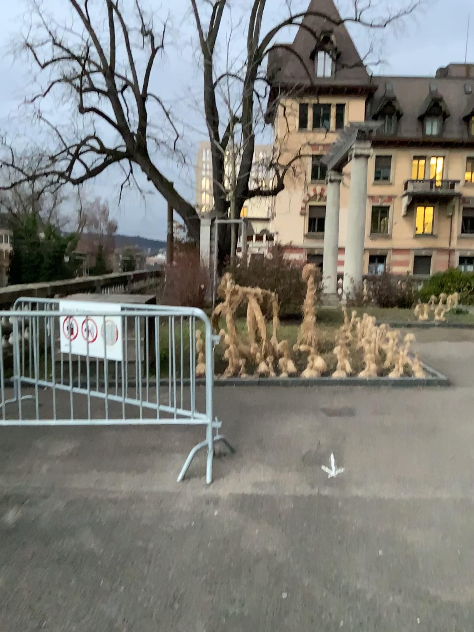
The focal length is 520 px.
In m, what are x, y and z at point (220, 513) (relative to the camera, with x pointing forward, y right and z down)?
(3.04, -0.09, 1.18)

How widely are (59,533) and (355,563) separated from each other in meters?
1.58

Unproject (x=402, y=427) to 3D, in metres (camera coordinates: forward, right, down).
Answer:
(4.52, 1.43, 1.02)

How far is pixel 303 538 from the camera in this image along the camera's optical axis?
108 inches

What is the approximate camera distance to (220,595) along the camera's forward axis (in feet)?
7.52

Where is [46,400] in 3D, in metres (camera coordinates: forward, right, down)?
(4.40, -1.59, 0.76)

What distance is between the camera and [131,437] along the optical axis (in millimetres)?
4324

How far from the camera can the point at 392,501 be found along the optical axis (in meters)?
3.15

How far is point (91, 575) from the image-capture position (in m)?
2.47

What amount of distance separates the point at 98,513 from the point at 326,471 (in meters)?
1.51

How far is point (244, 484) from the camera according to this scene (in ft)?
11.3

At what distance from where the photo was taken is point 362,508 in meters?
3.06

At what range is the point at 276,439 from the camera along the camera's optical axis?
4.28m

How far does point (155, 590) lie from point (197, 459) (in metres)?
1.45

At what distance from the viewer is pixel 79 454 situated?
3959 mm
